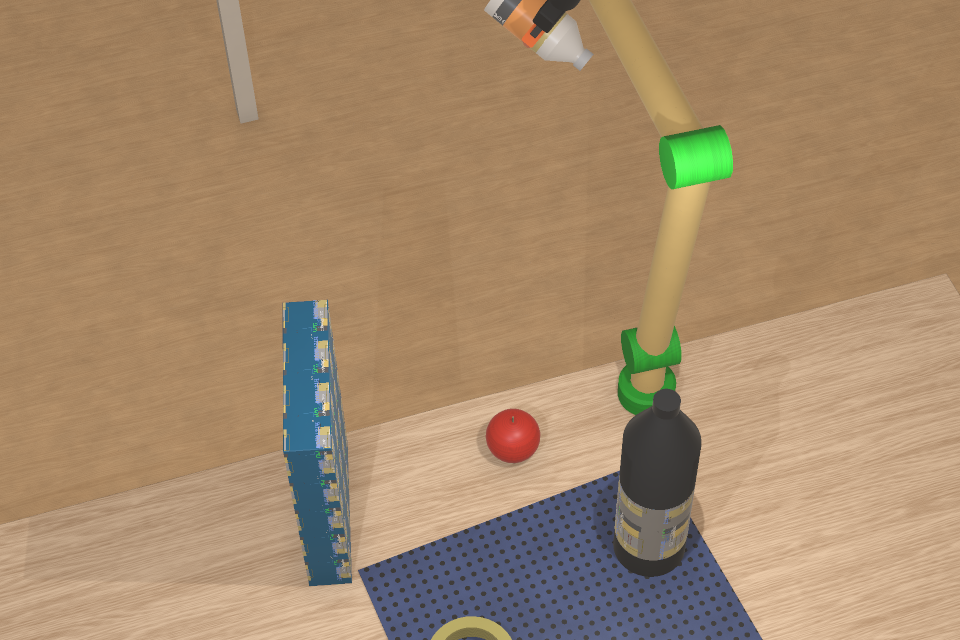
Order the box at [316, 442] and the bottle at [549, 43] by distance to the camera: which is closest?
The box
What is the Euclidean distance between the box at [316, 442] and the bottle at [549, 43]? I need it in m.
Around 0.77 m
Is the surface at [299, 221] less than 9 m from the camera? (yes/no)
Yes
Can you see whether the surface at [620, 527] or the surface at [653, 20] is farther from the camera?
The surface at [653, 20]
I want to know how far the surface at [620, 527] is from the surface at [243, 161]. I need it in m.
Around 1.87 m
What distance separates the surface at [510, 415] from the camera? I need it in m.
Around 2.15 m
distance from the surface at [626, 27] to the surface at [957, 274]? I need it in m.
Around 1.72 m
